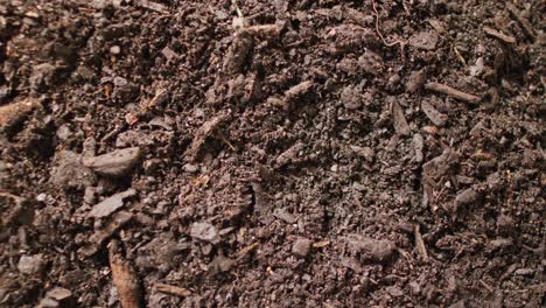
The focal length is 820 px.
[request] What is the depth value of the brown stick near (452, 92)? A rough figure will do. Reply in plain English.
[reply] In camera coordinates, the brown stick near (452, 92) has a depth of 0.33 m.
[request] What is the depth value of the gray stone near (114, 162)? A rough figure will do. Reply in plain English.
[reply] In camera coordinates, the gray stone near (114, 162) has a depth of 0.30 m.
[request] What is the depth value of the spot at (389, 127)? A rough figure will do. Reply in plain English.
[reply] In camera coordinates, the spot at (389, 127) has a depth of 0.32 m.
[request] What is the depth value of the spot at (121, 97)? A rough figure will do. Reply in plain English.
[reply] In camera coordinates, the spot at (121, 97) has a depth of 0.31 m.
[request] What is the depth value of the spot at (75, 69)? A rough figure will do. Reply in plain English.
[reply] In camera coordinates, the spot at (75, 69) has a depth of 0.31 m.
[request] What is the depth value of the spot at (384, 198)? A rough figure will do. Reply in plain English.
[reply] In camera coordinates, the spot at (384, 198) has a depth of 0.32 m.
